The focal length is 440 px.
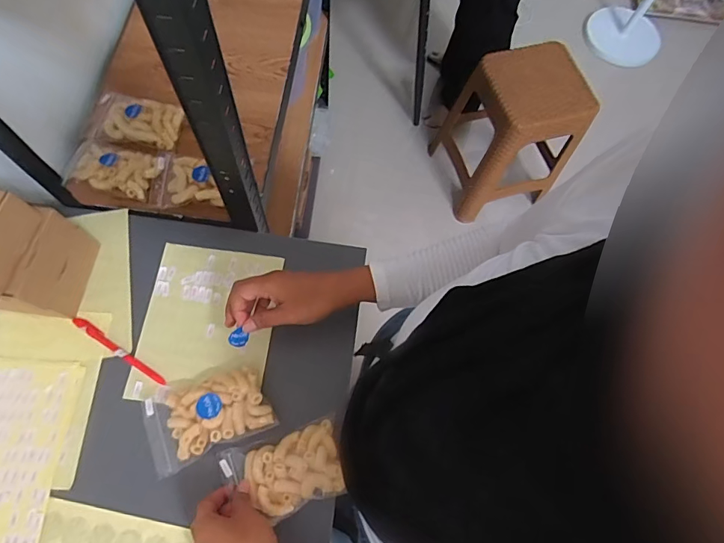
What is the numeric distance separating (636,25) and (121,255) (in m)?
2.05

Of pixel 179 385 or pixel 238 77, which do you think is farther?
pixel 238 77

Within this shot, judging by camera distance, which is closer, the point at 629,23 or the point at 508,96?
the point at 508,96

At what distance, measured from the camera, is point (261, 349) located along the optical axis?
53.7 centimetres

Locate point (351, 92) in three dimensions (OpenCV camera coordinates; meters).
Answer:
(-0.042, -0.668, 1.642)

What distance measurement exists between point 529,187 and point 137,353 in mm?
1269

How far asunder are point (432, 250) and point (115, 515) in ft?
1.52

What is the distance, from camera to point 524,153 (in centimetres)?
141.7

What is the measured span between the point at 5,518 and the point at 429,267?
54.2 cm

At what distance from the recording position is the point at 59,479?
481 millimetres

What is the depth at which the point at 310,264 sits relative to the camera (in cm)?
59.5

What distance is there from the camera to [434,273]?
0.49 meters

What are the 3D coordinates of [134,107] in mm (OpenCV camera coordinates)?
(-346, -248, 658)

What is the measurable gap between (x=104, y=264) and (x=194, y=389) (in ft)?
0.71

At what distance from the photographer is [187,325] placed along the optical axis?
0.55 metres

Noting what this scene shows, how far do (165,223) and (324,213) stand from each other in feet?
4.78

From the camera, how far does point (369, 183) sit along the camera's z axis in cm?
190.7

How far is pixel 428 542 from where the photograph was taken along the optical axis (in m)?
0.23

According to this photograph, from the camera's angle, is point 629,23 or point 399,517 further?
point 629,23

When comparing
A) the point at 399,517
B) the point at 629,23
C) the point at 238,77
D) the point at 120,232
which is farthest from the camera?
the point at 629,23

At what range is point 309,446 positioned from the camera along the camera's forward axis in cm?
48.7

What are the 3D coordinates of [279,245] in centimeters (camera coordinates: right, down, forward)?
(-11.2, -3.5, 58.8)

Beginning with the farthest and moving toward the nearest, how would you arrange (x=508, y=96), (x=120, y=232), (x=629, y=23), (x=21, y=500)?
1. (x=629, y=23)
2. (x=508, y=96)
3. (x=120, y=232)
4. (x=21, y=500)
